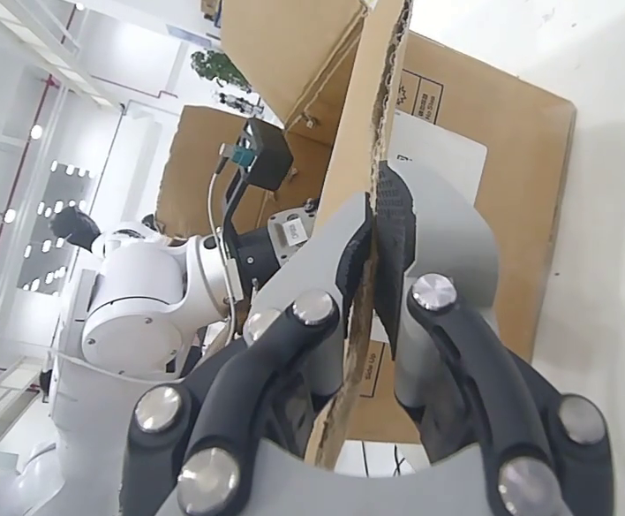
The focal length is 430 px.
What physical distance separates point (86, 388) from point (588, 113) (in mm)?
454

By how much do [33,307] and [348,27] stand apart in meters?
9.76

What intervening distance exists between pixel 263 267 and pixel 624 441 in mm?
291

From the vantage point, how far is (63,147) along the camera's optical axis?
8029mm

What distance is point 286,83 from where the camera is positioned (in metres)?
0.40

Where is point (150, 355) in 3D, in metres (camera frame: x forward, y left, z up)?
(0.389, 0.134, -0.079)

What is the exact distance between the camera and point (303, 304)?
90 mm

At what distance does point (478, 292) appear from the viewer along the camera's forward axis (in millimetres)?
90

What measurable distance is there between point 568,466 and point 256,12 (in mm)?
395

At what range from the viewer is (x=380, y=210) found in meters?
0.12

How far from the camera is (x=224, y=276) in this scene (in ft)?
1.26

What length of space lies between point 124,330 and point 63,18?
892.2 centimetres

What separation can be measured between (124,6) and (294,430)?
24.239ft

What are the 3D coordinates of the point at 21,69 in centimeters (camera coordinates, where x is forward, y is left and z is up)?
(776.3, 522.7, 334.8)

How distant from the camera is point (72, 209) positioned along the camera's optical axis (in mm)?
2348

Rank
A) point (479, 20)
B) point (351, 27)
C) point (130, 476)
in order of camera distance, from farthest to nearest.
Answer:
1. point (479, 20)
2. point (351, 27)
3. point (130, 476)

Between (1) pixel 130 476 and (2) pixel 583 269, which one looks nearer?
(1) pixel 130 476

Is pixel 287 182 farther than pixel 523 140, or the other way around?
pixel 287 182

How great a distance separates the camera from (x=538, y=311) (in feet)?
0.85

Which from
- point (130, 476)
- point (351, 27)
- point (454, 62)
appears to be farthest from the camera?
point (351, 27)

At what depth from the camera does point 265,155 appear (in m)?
0.34

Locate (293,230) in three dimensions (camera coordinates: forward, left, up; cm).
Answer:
(40.6, 2.0, 2.7)

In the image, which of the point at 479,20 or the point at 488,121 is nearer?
the point at 488,121
